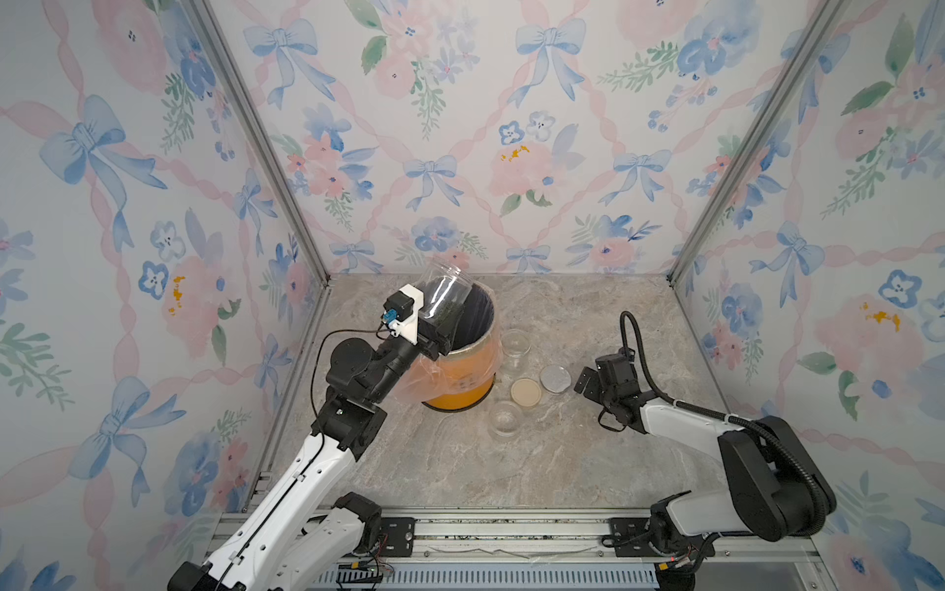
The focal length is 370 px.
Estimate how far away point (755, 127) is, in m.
0.870
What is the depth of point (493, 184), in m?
1.017
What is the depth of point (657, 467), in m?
0.854
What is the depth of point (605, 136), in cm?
92.3
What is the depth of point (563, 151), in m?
0.945
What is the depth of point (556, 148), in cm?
94.4
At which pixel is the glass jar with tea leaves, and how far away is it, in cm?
(516, 344), 94.2 cm
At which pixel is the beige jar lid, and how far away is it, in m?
(525, 392), 0.954 m
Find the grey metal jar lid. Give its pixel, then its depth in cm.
(555, 379), 99.0 cm
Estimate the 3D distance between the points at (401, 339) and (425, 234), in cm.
64.3
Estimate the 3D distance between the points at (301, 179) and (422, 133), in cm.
36.1
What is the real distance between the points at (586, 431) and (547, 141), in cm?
73.1
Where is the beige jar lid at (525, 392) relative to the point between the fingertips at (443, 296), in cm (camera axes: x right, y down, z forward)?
18.3, 23.5, 31.8
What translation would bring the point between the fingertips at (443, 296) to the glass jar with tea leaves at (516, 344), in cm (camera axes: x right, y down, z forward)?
15.7, 10.8, 30.5
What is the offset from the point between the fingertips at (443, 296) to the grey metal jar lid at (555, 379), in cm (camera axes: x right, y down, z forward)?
26.7, 20.6, 35.3
